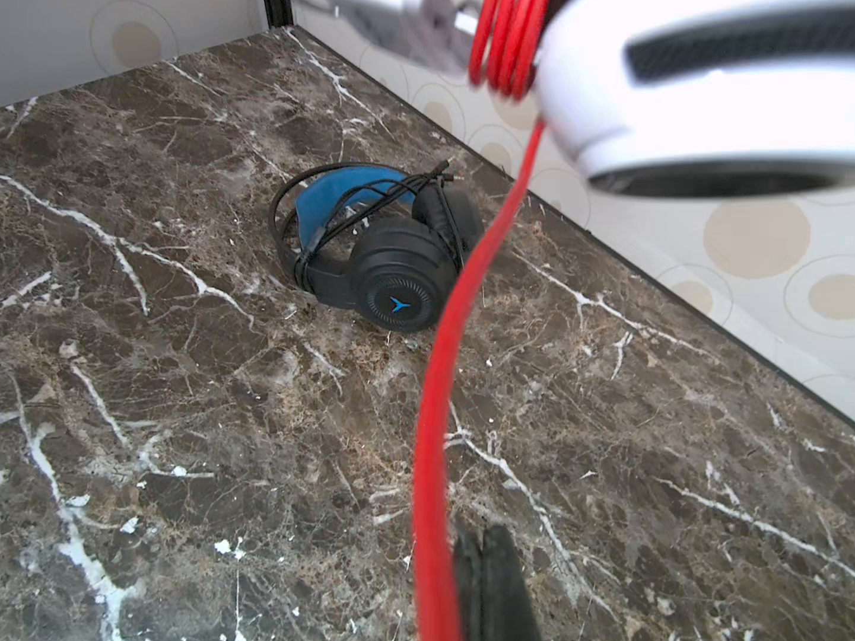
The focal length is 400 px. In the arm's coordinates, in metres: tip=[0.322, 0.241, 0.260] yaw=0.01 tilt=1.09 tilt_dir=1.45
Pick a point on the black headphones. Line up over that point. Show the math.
Black headphones: pixel (395, 280)
Where the gripper would land: (402, 596)
Offset right in the image ≈ -0.032 m
Offset up in the image ≈ 0.206 m
Image right, in the arm's axes = (cos(yaw), sin(yaw)) = (cos(0.01), sin(0.01)) = (1.000, 0.010)
Image up, in the arm's axes = (-sin(yaw), cos(yaw)) = (-0.010, 1.000)
Move = offset right × image right + offset up × image up = -0.032 × (1.000, 0.010) + 0.206 × (-0.010, 1.000) = (-0.034, 0.206) m
New position = tip + move = (0.322, 0.241) + (-0.034, 0.206) = (0.288, 0.447) m
Length of the move = √((-0.034)² + 0.206²) = 0.209 m
Lined up to begin with (within 0.02 m)? 0.209 ≥ 0.02, so no
